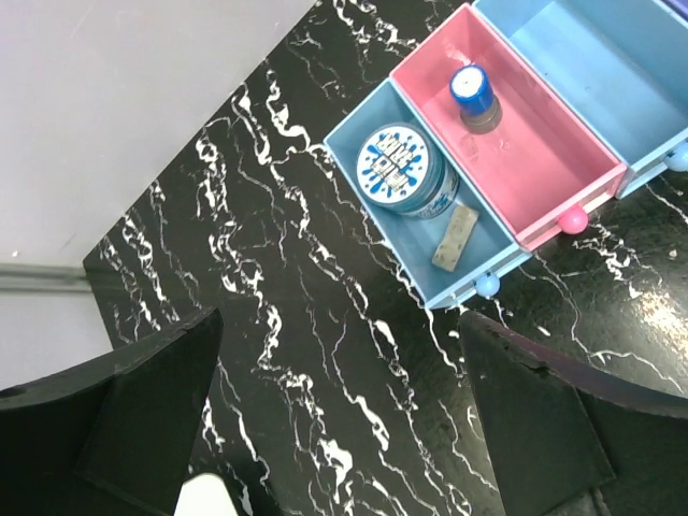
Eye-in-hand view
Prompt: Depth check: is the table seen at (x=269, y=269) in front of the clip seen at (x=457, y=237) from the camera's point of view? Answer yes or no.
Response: No.

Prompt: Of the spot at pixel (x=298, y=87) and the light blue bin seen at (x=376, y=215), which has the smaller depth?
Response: light blue bin seen at (x=376, y=215)

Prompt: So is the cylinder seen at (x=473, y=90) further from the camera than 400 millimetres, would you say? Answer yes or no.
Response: No.

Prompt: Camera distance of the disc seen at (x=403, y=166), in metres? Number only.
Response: 0.312

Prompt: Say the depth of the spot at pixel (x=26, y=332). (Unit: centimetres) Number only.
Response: 51.9

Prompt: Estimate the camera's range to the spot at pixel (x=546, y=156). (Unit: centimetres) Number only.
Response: 33.3

